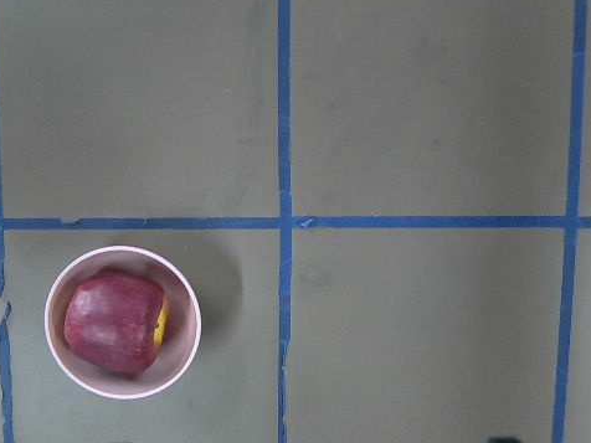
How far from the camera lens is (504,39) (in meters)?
0.475

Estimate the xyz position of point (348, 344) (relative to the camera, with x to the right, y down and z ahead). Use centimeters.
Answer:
(4.5, 10.5, 49.0)

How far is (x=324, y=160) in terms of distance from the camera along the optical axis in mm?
479

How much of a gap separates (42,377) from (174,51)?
30.1 cm

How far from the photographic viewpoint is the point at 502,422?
499mm

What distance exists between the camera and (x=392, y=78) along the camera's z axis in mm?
475

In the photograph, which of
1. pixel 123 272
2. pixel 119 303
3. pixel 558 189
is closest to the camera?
pixel 119 303

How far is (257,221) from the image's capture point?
48.1 cm

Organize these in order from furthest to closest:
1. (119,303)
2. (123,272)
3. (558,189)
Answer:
(558,189) → (123,272) → (119,303)

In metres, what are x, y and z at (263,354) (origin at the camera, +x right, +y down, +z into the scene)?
(-0.027, 0.114, 0.490)

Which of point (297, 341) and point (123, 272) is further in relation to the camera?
point (297, 341)

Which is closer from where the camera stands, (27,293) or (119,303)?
(119,303)

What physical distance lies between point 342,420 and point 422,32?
0.329 meters

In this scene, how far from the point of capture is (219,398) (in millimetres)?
492

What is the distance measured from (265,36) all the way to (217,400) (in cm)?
30.8

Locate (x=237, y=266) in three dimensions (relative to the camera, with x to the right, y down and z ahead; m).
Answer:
(-0.049, 0.038, 0.484)

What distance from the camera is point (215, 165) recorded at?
47.7 centimetres

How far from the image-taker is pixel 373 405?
19.46 inches

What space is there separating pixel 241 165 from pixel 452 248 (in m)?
0.188

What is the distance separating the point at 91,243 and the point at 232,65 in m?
0.190

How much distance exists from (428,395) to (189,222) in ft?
0.827

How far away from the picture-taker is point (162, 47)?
46.8 centimetres

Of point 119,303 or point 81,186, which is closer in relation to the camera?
point 119,303
